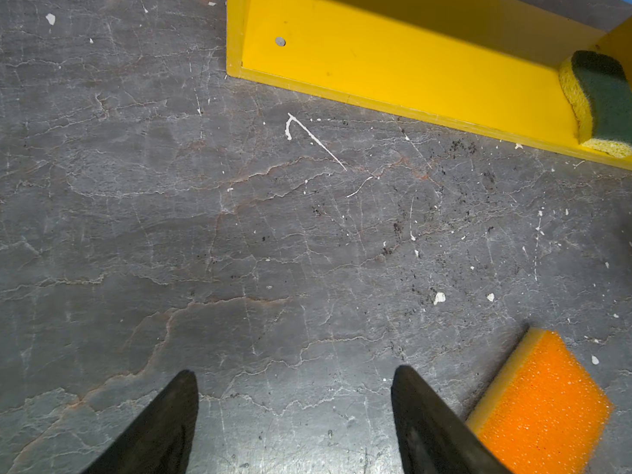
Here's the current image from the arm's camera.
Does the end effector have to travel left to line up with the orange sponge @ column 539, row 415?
No

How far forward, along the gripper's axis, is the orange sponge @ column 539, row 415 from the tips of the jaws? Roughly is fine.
Estimated 7 centimetres.

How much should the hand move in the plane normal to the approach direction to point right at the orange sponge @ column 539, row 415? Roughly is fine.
It's 18 centimetres to the right and 12 centimetres down in the gripper's frame.

